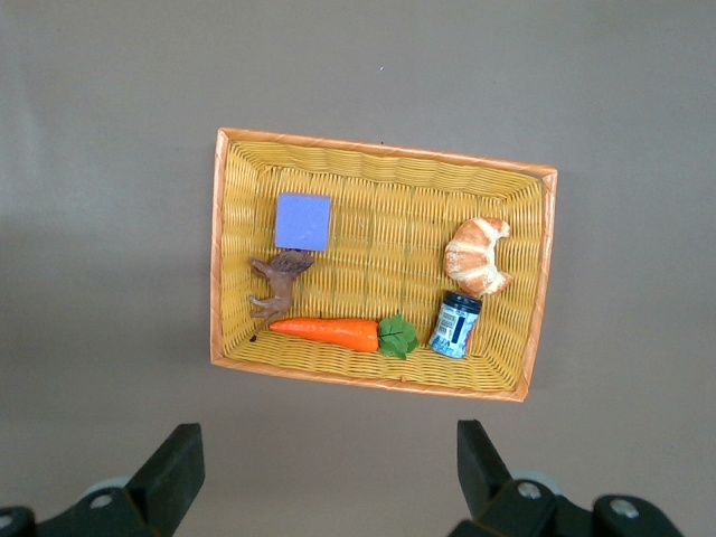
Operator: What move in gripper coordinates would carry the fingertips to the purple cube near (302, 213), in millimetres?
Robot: Left by 52 mm / up by 86 mm / forward by 344 mm
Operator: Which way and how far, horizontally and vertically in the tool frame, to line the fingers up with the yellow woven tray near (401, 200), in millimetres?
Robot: Right by 66 mm / up by 102 mm
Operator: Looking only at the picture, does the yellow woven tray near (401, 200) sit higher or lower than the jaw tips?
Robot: Higher
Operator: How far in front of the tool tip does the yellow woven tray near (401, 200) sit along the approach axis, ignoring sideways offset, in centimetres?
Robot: Approximately 40.3 cm
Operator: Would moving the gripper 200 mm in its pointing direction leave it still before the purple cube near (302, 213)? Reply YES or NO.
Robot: YES
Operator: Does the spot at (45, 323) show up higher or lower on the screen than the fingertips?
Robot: Higher
